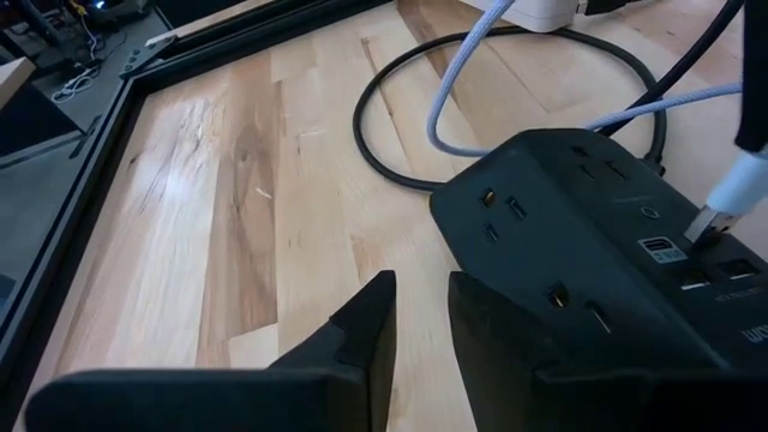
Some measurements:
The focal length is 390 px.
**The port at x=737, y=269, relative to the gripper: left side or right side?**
Right, that's it.

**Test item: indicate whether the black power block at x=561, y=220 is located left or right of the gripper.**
From what I can see, right.

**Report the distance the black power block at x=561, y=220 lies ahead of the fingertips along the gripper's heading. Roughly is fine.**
Approximately 2 cm.

